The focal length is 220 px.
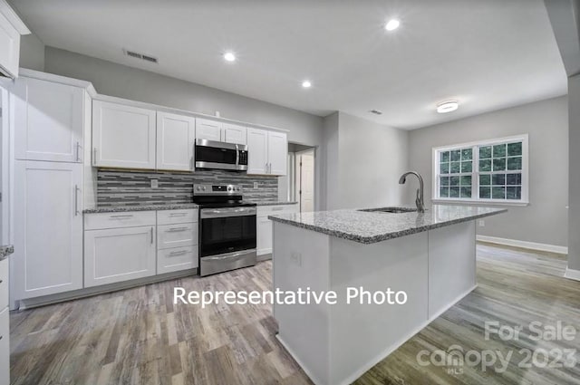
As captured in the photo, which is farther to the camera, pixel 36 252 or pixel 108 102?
pixel 108 102

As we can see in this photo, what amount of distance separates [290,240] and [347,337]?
0.63m

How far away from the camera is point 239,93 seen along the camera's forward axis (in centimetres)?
368

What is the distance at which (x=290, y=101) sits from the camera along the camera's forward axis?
4.00m

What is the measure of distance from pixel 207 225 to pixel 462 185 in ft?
17.6

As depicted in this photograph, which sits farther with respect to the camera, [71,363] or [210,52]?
[210,52]

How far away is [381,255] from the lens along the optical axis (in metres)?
1.41

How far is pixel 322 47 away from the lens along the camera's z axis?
2.46m

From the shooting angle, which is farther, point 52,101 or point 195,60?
point 195,60

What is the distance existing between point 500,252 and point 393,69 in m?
3.51

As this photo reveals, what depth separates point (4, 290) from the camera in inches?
43.7

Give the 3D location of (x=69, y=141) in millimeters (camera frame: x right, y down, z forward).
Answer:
(-2097, -482, 2137)

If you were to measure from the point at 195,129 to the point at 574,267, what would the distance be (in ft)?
16.5

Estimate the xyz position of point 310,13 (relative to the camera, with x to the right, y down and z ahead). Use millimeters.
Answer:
(178, -1564, 1960)

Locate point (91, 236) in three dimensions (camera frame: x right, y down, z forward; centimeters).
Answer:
(-197, 44, 224)

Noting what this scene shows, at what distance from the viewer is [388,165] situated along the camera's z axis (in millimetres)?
5477

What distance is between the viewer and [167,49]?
8.23 ft

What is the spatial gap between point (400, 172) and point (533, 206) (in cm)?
245

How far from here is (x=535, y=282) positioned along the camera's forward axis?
2582mm

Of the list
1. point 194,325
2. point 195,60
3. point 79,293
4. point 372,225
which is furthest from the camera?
point 195,60

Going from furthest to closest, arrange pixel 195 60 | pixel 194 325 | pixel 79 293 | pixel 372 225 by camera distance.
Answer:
pixel 195 60 > pixel 79 293 > pixel 194 325 > pixel 372 225

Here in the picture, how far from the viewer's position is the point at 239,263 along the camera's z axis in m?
3.06

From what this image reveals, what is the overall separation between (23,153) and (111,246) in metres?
1.09
